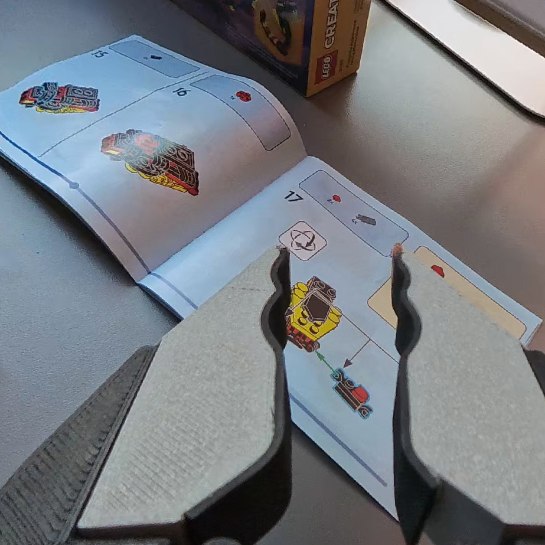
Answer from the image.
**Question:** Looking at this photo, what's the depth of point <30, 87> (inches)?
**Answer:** Approx. 9.8 in.

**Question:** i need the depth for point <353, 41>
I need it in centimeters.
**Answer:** Approx. 25.7 cm.

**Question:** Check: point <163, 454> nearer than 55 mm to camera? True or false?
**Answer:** False.

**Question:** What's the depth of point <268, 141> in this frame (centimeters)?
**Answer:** Approx. 22.5 cm.

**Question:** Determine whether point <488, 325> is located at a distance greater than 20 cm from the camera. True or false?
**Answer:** False.

